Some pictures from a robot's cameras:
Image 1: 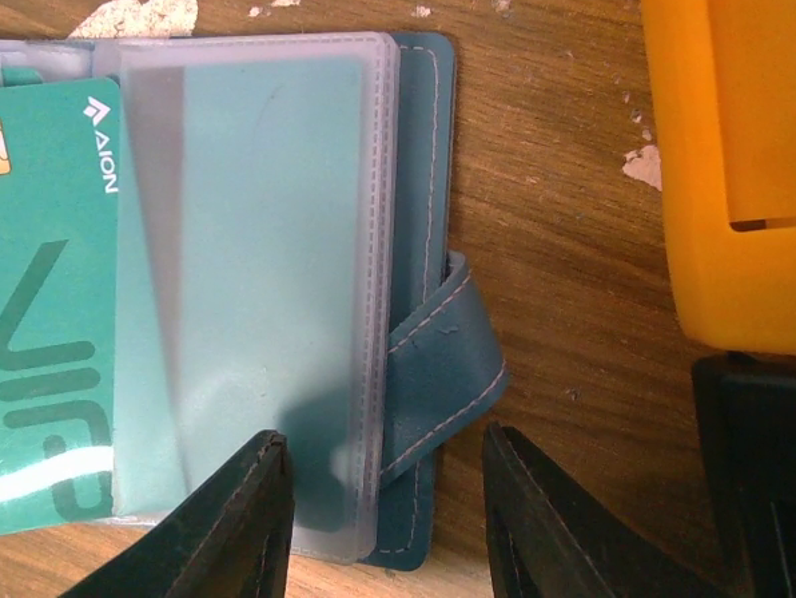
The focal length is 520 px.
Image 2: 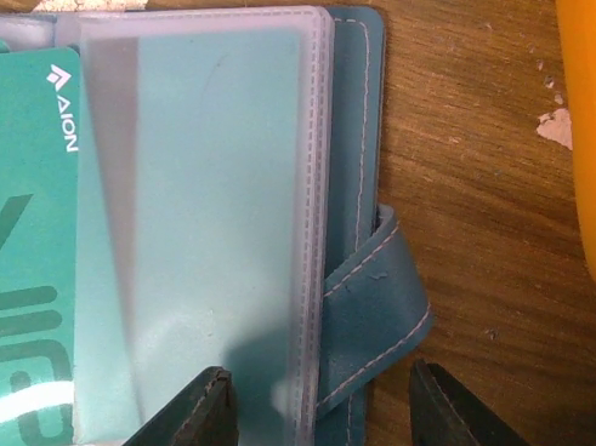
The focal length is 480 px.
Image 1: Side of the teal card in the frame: left.
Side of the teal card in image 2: left.
